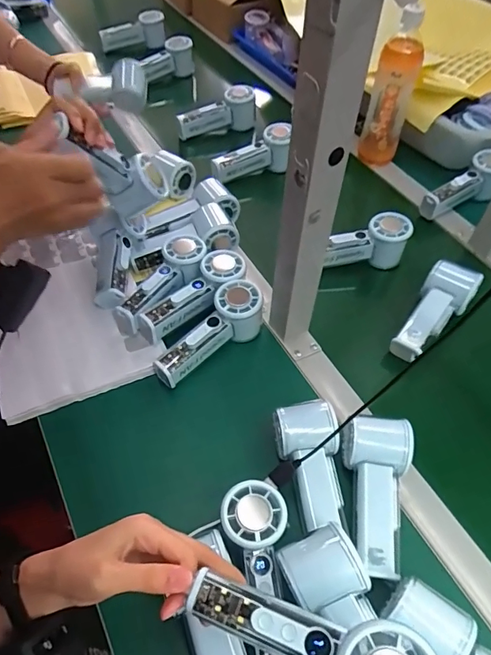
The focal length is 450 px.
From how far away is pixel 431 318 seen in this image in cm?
58.7

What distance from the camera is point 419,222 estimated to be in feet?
2.584

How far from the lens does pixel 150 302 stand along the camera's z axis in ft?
1.828

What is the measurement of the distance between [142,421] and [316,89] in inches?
15.07

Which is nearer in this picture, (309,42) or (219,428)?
(309,42)

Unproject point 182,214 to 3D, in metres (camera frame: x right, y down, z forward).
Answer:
(-0.095, -0.165, 0.687)

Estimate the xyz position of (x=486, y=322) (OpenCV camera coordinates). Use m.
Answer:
(0.379, -0.003, 0.730)

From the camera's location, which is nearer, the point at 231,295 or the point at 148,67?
the point at 231,295

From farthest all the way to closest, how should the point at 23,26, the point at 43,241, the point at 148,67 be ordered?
the point at 23,26 → the point at 148,67 → the point at 43,241

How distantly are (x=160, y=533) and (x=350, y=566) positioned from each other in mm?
154

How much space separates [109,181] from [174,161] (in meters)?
0.235

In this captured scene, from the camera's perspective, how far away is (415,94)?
30.02 inches

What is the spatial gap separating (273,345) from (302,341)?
0.122 ft

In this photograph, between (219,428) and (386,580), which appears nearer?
(386,580)

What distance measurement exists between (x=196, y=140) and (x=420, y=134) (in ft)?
1.373

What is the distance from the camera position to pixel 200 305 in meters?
0.570

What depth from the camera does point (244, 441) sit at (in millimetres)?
538

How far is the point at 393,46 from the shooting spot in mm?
744

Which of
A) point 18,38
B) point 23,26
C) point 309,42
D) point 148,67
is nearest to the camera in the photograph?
point 309,42

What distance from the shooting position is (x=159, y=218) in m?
0.686

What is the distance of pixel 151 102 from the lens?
1.130 m

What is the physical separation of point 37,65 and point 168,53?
0.321m

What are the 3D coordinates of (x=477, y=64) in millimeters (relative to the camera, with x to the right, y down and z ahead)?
(410, -460, 863)
